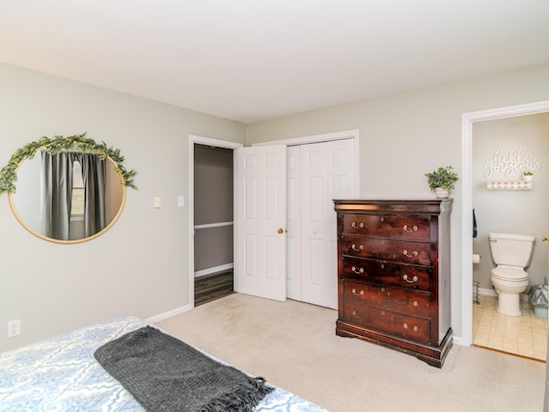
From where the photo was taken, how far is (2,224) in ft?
8.05

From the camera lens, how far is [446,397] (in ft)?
6.59

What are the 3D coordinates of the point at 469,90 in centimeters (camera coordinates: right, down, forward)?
(177, -105, 268)

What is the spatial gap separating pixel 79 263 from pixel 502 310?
4.47 m

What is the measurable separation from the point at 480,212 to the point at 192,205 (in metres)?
3.72

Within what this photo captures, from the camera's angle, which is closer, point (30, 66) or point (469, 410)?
point (469, 410)

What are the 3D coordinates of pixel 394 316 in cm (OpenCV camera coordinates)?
(104, 96, 260)

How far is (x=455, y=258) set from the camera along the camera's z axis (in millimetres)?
2763

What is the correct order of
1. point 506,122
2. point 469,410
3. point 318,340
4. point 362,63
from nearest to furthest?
point 469,410 < point 362,63 < point 318,340 < point 506,122

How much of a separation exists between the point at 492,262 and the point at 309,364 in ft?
9.79

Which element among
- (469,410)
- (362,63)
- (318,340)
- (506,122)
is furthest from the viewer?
(506,122)

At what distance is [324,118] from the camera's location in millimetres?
3640

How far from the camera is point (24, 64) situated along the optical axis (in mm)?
2477

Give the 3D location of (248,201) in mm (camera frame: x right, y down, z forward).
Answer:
(-355, -68, 4237)

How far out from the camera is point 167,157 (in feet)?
11.4

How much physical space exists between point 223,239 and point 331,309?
2.75 m

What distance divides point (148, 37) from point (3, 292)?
224 cm

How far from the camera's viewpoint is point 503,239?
3.65m

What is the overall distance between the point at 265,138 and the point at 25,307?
10.2 feet

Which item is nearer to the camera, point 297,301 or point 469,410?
point 469,410

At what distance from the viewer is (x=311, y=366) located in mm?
2424

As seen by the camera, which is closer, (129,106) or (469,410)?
(469,410)

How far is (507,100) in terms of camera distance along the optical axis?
2506 millimetres
